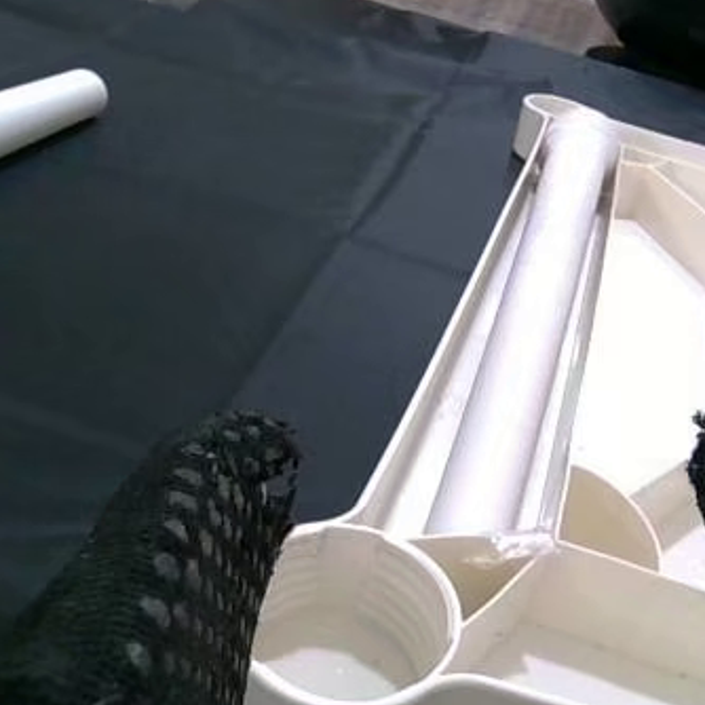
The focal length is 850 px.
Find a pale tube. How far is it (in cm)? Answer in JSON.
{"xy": [482, 492], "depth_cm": 23.9}
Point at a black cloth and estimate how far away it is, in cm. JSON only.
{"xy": [260, 235], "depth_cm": 40.8}
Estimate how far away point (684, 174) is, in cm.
52.6
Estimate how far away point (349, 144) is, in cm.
52.8
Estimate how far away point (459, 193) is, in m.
0.51
